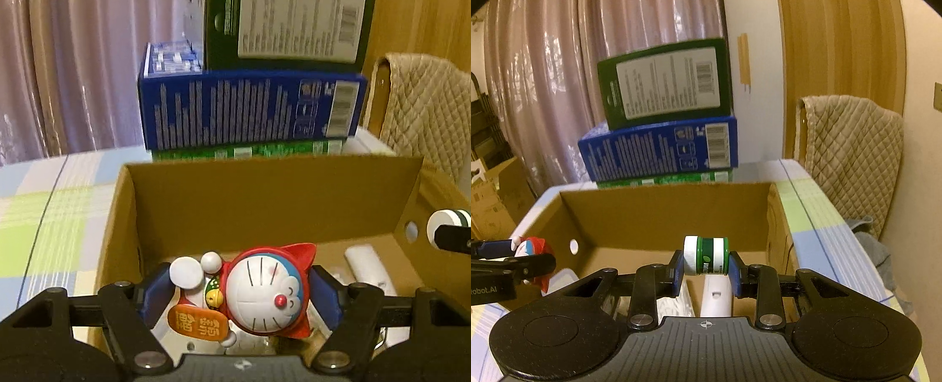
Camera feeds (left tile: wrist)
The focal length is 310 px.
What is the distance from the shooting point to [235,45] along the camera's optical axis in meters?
0.307

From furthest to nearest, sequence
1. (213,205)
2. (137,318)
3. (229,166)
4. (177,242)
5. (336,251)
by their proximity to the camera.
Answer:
(336,251), (177,242), (213,205), (229,166), (137,318)

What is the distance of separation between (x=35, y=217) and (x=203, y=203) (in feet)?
0.899

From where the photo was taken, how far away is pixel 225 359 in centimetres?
6.0

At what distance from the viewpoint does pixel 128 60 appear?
46.36 inches

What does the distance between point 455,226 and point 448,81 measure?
2.143 feet

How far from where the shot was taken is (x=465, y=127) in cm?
70.5

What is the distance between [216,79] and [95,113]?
3.731 ft

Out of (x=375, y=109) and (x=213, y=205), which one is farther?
(x=375, y=109)

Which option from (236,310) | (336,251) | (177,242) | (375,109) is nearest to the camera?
(236,310)

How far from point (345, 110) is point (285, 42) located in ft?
0.415

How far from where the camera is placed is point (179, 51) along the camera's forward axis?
15.81 inches

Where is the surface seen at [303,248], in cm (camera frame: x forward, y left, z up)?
(15.1, -3.3, -2.8)

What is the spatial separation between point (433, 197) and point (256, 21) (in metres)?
0.276

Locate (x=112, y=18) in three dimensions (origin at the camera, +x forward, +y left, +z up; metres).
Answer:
(1.052, 0.496, 0.696)

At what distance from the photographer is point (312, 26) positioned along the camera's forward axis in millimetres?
310

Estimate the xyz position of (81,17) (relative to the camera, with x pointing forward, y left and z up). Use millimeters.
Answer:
(994, 616, 689)

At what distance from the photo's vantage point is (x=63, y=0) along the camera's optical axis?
91.6cm

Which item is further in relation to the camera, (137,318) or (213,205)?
(213,205)

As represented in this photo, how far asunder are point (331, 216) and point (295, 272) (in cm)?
23.1

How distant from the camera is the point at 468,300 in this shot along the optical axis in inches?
9.58

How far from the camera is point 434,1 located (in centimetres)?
53.2

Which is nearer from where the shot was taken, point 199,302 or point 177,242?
point 199,302
